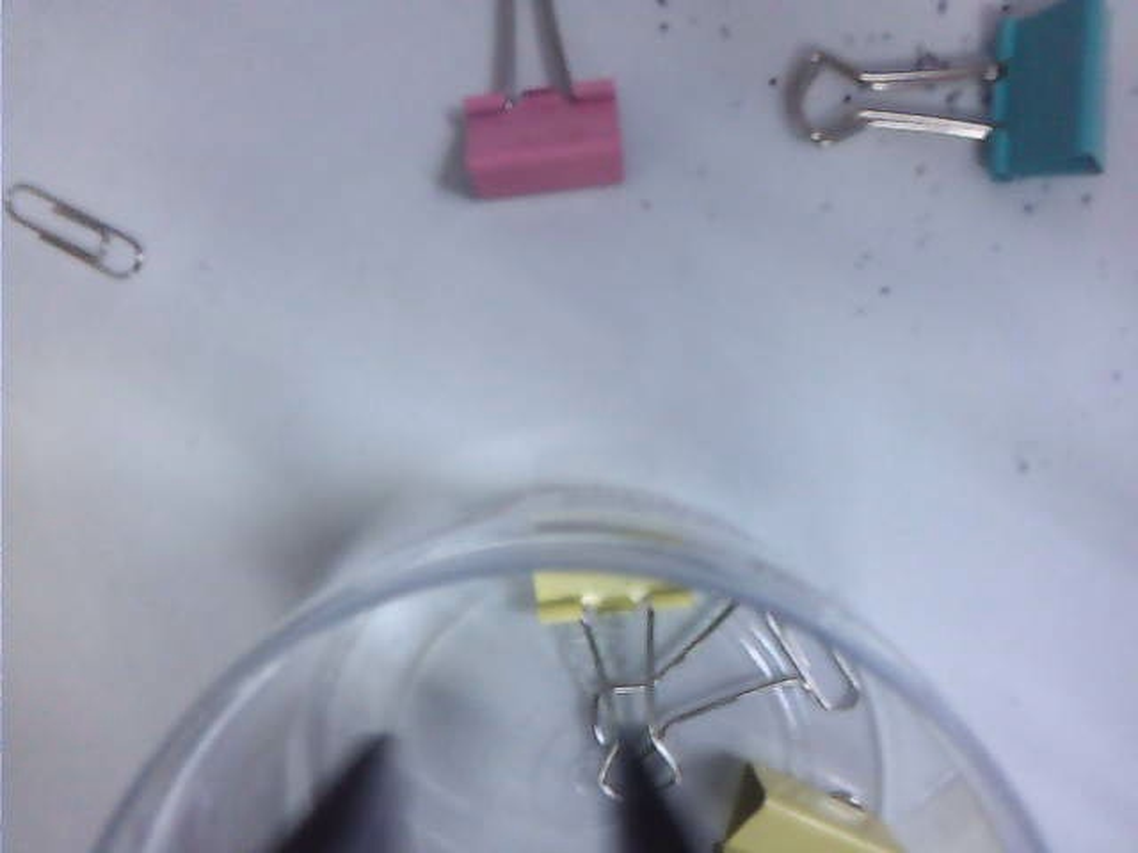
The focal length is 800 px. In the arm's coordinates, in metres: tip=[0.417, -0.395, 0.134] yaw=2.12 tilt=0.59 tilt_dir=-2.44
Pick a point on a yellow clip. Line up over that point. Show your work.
Yellow clip: at (610, 599)
Going straight down, the gripper lands at: (555, 671)
Offset right in the picture ~ 0.011 m
Offset up in the picture ~ 0.013 m
Picture right, in the arm's axes = (cos(yaw), sin(yaw)) = (cos(2.12), sin(2.12)) = (-0.522, 0.853)
Picture up, in the arm's axes = (-sin(yaw), cos(yaw)) = (-0.853, -0.522)
Move = offset right * picture right + offset up * picture up = 0.011 * (-0.522, 0.853) + 0.013 * (-0.853, -0.522) = (-0.017, 0.003) m
Goal = tip + move = (0.417, -0.395) + (-0.017, 0.003) = (0.400, -0.392) m
Length of the move = sqrt((-0.017)**2 + 0.003**2) = 0.017 m
Lined up before the move (within 0.02 m)? 0.017 < 0.02, so yes
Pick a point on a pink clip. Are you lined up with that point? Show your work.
Pink clip: at (541, 144)
Going straight down, the gripper lands at: (555, 671)
Offset right in the picture ~ -0.002 m
Offset up in the picture ~ 0.085 m
Picture right, in the arm's axes = (cos(yaw), sin(yaw)) = (cos(2.12), sin(2.12)) = (-0.522, 0.853)
Picture up, in the arm's axes = (-sin(yaw), cos(yaw)) = (-0.853, -0.522)
Move = offset right * picture right + offset up * picture up = -0.002 * (-0.522, 0.853) + 0.085 * (-0.853, -0.522) = (-0.071, -0.046) m
Goal = tip + move = (0.417, -0.395) + (-0.071, -0.046) = (0.346, -0.441) m
Length of the move = sqrt((-0.071)**2 + (-0.046)**2) = 0.085 m
Lined up (within 0.02 m)? 0.085 >= 0.02, so no
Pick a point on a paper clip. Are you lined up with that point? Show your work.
Paper clip: at (75, 231)
Going straight down, the gripper lands at: (555, 671)
Offset right in the picture ~ -0.086 m
Offset up in the picture ~ 0.075 m
Picture right, in the arm's axes = (cos(yaw), sin(yaw)) = (cos(2.12), sin(2.12)) = (-0.522, 0.853)
Picture up, in the arm's axes = (-sin(yaw), cos(yaw)) = (-0.853, -0.522)
Move = offset right * picture right + offset up * picture up = -0.086 * (-0.522, 0.853) + 0.075 * (-0.853, -0.522) = (-0.019, -0.113) m
Goal = tip + move = (0.417, -0.395) + (-0.019, -0.113) = (0.398, -0.508) m
Length of the move = sqrt((-0.019)**2 + (-0.113)**2) = 0.115 m
Lined up (within 0.02 m)? 0.115 >= 0.02, so no
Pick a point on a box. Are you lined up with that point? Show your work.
Box: at (447, 589)
Going straight down, the gripper lands at: (555, 671)
Offset right in the picture ~ -0.019 m
Offset up in the picture ~ 0.014 m
Picture right, in the arm's axes = (cos(yaw), sin(yaw)) = (cos(2.12), sin(2.12)) = (-0.522, 0.853)
Picture up, in the arm's axes = (-sin(yaw), cos(yaw)) = (-0.853, -0.522)
Move = offset right * picture right + offset up * picture up = -0.019 * (-0.522, 0.853) + 0.014 * (-0.853, -0.522) = (-0.002, -0.024) m
Goal = tip + move = (0.417, -0.395) + (-0.002, -0.024) = (0.415, -0.419) m
Length of the move = sqrt((-0.002)**2 + (-0.024)**2) = 0.024 m
Lined up (within 0.02 m)? 0.024 >= 0.02, so no
